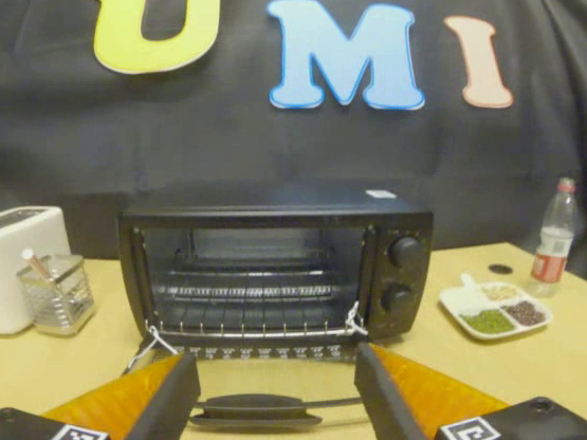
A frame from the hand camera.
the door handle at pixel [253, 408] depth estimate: 25.6 centimetres.
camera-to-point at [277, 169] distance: 73.2 centimetres.
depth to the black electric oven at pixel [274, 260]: 58.6 centimetres.
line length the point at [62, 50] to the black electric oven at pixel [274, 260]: 73.7 centimetres.
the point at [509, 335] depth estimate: 38.6 centimetres.
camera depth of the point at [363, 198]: 44.7 centimetres.
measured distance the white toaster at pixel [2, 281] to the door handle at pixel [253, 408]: 38.6 centimetres.
